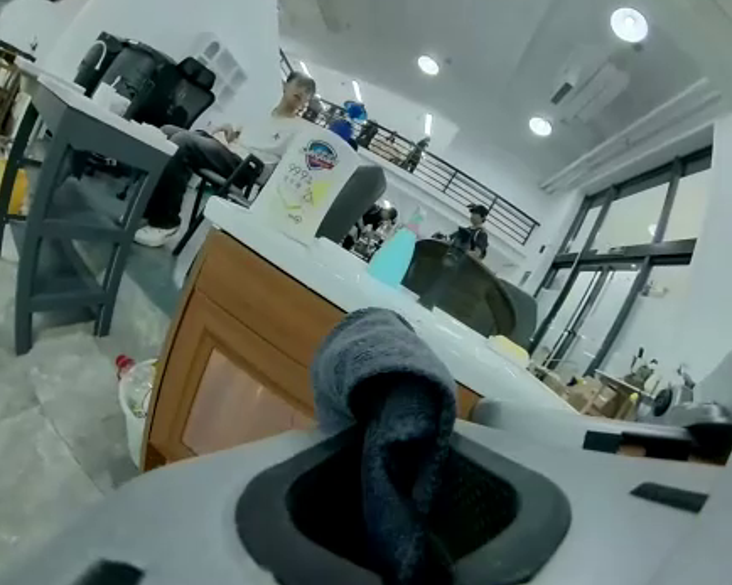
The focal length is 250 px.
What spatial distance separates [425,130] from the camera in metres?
5.295

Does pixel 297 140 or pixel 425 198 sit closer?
pixel 297 140

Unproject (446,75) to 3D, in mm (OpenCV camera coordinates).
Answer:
(1555, -4550, 4151)

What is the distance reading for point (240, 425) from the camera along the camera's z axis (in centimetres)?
28.4

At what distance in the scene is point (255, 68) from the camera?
2892 millimetres

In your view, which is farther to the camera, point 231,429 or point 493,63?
point 493,63

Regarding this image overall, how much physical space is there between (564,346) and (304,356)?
440.5 centimetres

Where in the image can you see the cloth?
(383, 386)

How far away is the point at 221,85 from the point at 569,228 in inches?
269.63

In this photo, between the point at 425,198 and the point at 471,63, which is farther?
the point at 425,198

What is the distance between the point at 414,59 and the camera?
4.046 meters

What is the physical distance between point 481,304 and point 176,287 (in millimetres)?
1178

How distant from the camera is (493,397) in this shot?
0.745 ft

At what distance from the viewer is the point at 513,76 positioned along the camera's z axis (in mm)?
3366

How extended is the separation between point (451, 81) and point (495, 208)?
301.4 cm

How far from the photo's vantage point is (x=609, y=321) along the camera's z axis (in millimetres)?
2594

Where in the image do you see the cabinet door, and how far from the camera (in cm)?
(220,368), 28.2 cm

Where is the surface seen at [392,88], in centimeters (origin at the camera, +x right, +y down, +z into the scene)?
(50.7, -477.3, 497.5)

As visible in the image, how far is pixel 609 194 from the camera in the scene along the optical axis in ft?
11.667
